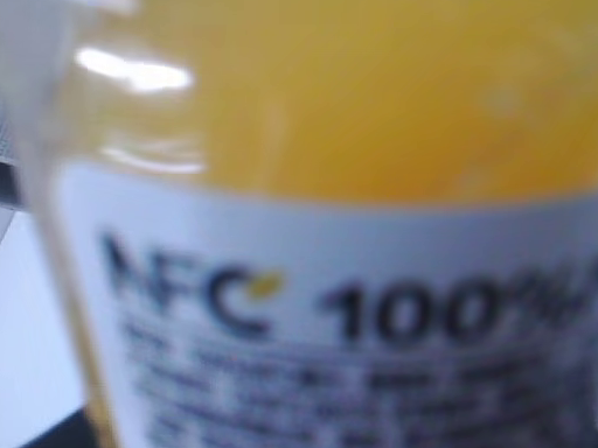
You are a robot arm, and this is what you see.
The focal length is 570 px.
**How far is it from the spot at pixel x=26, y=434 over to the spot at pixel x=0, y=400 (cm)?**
4.8 cm

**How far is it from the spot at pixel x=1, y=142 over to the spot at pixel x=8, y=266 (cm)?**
25.6 cm

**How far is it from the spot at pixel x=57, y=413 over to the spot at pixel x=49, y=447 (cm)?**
30.6 cm

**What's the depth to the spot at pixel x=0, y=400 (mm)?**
402 mm

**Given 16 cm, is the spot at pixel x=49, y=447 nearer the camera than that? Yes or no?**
yes

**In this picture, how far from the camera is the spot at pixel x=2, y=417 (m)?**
0.394 m

